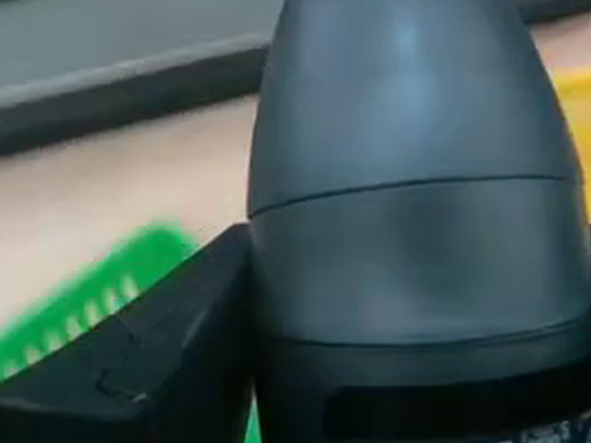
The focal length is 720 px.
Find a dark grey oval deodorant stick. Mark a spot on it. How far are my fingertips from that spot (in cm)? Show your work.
Where the fingertips would meet: at (430, 261), depth: about 11.0 cm
Dark grey oval deodorant stick: at (415, 173), depth: about 8.2 cm
Ahead = object depth - fingertip depth = 8.2 - 11.0 = -2.8 cm
Right of the fingertips: about -0.4 cm
Down from the fingertips: about -1.5 cm
Total distance = sqrt(ahead^2 + right^2 + down^2) = sqrt((-2.8)^2 + (-0.4)^2 + (-1.5)^2) = 3.2 cm
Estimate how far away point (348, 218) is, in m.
0.082
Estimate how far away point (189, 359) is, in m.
0.068
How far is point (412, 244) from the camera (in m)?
0.080
